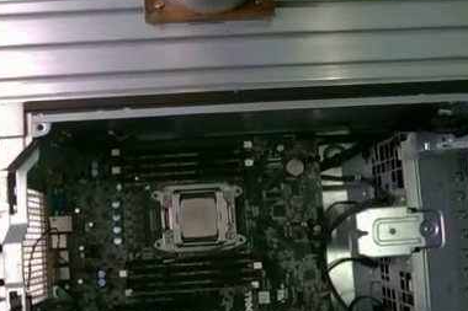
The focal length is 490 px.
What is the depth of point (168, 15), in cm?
58.4
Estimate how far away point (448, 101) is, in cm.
41.9
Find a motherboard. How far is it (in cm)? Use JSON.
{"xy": [189, 267], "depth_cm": 55.0}
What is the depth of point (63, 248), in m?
0.529
